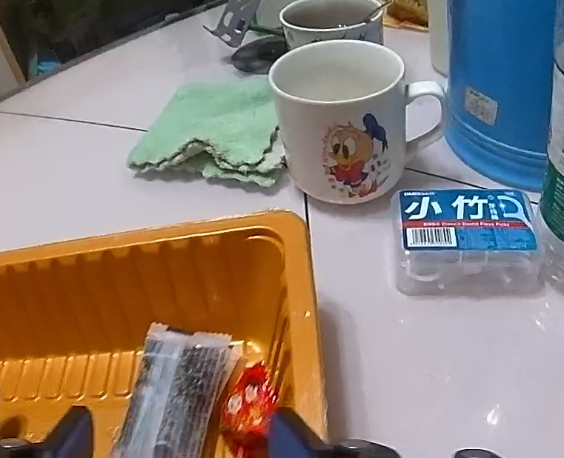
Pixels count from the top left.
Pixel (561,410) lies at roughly 23.9 cm from the camera.
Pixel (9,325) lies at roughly 28.9 cm from the camera.
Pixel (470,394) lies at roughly 25.5 cm from the camera.
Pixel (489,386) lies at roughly 25.6 cm from the camera.
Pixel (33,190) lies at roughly 43.5 cm from the camera.
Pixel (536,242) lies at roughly 27.8 cm from the camera.
